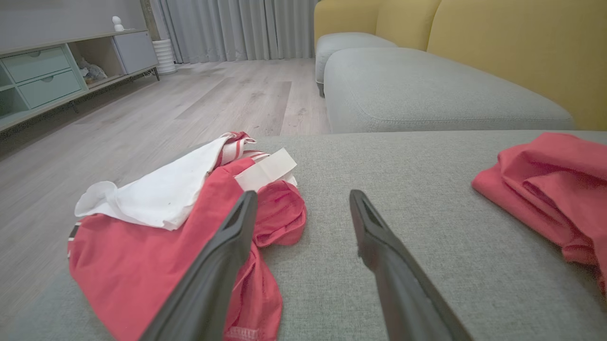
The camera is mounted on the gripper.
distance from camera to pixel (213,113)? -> 1567 millimeters
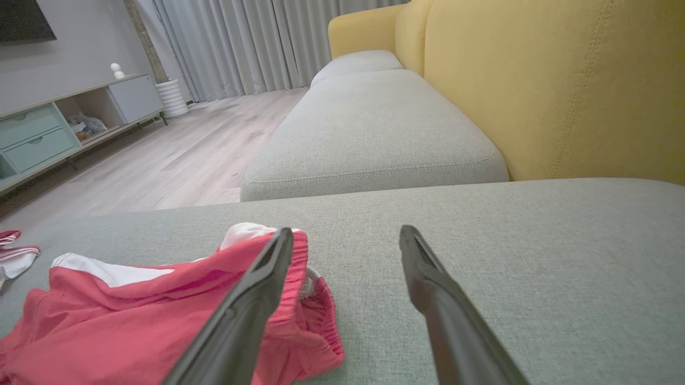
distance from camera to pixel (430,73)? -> 1198 millimeters
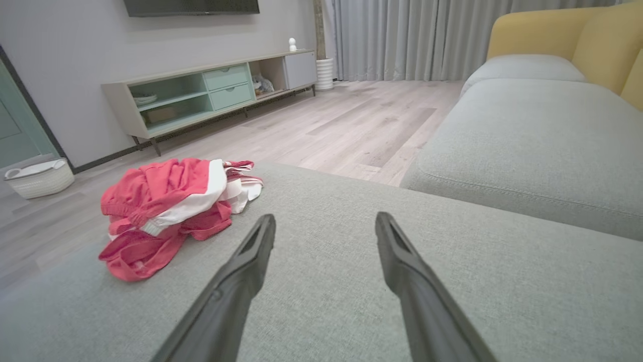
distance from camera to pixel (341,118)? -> 2112 millimeters
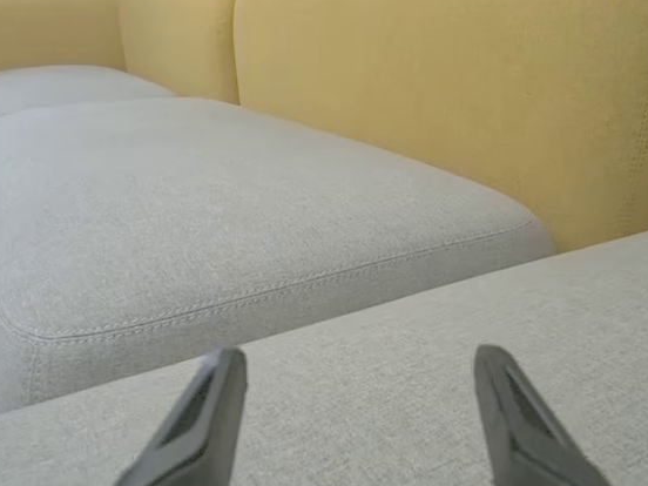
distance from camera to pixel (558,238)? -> 671 millimeters
